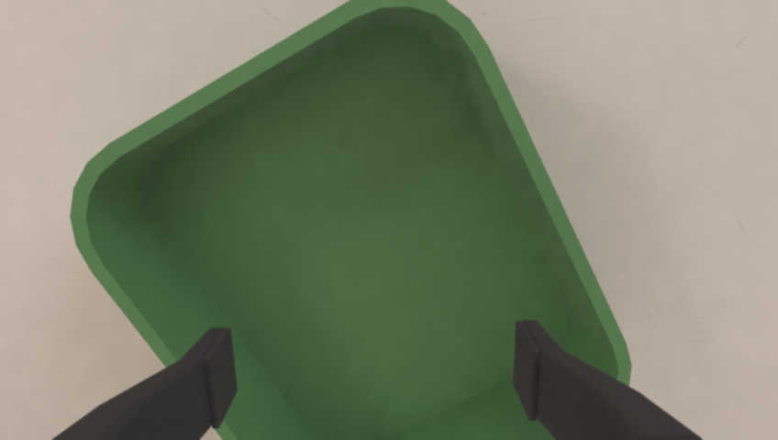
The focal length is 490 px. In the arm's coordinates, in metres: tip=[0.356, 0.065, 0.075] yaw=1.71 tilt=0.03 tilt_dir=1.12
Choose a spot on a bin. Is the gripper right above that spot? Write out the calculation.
Bin: at (350, 234)
Going straight down, the gripper lands at: (372, 245)
Gap right in the image ≈ -0.010 m
Gap up in the image ≈ 0.006 m
Image right, in the arm's axes = (cos(yaw), sin(yaw)) = (cos(1.71), sin(1.71)) = (-0.139, 0.990)
Image up, in the arm's axes = (-sin(yaw), cos(yaw)) = (-0.990, -0.139)
Move = gap right × image right + gap up × image up = -0.010 × (-0.139, 0.990) + 0.006 × (-0.990, -0.139) = (-0.005, -0.011) m
Target = tip + move = (0.356, 0.065) + (-0.005, -0.011) = (0.351, 0.054) m
Length of the move = √((-0.005)² + (-0.011)²) = 0.012 m
Lined up (within 0.02 m)? 0.012 < 0.02, so yes
